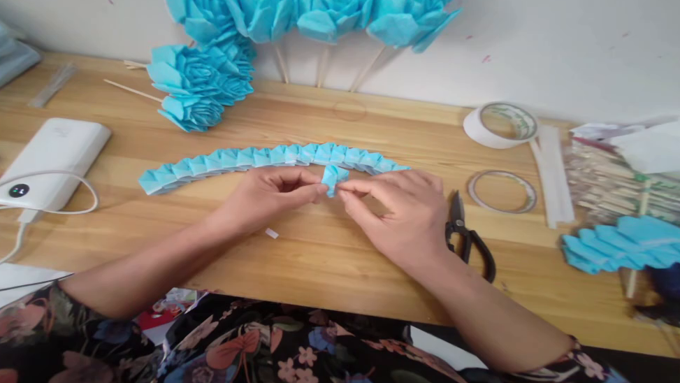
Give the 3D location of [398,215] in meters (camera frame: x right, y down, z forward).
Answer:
(0.044, 0.025, 0.188)

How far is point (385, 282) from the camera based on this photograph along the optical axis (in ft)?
0.860

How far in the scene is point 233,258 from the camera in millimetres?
232

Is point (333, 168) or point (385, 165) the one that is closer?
point (333, 168)

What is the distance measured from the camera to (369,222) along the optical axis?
0.669ft

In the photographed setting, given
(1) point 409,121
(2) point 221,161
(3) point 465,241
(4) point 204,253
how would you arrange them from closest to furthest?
(4) point 204,253
(2) point 221,161
(3) point 465,241
(1) point 409,121

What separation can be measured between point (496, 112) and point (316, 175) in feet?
1.118

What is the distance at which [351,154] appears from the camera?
0.971 feet

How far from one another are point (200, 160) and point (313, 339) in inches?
11.15

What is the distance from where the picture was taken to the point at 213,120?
0.851ft

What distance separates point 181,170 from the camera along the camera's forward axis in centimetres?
23.8

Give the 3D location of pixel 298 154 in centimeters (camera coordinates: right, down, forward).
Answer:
(-5.5, -6.4, 28.0)

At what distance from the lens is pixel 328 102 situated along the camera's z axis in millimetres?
335

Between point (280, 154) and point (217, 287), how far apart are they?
219 millimetres

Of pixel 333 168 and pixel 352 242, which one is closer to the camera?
pixel 333 168

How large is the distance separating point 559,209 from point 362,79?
1.144 ft

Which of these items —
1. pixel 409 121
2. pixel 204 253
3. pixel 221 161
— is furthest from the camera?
pixel 409 121

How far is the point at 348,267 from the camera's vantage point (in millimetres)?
258

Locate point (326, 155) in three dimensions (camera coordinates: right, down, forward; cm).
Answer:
(-2.0, -6.3, 29.0)

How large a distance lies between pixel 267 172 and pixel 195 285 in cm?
18.5

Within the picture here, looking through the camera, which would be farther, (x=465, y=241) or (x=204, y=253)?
(x=465, y=241)

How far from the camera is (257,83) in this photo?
316 mm

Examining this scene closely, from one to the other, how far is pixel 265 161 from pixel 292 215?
9.7 centimetres
